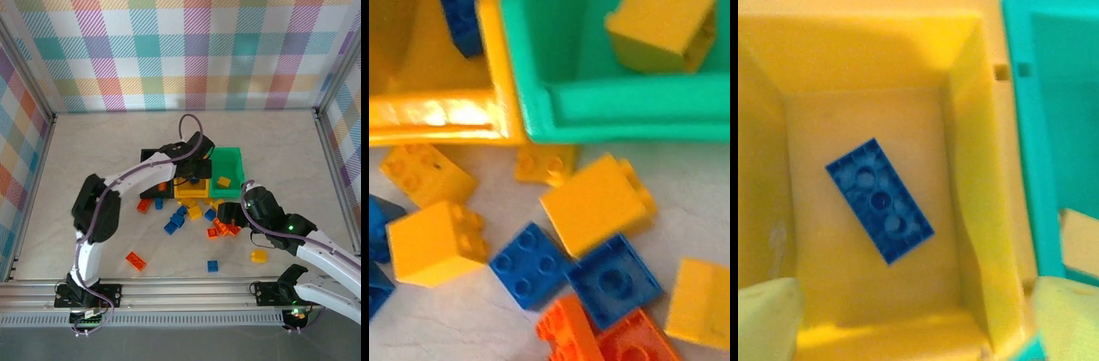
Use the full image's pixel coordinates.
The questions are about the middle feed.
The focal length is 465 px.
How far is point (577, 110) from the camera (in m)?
0.21
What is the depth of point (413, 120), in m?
0.25
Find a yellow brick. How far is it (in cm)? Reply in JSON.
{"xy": [660, 21], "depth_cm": 20.9}
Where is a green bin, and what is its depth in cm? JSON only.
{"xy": [663, 120], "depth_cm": 19.6}
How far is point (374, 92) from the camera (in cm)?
28.5
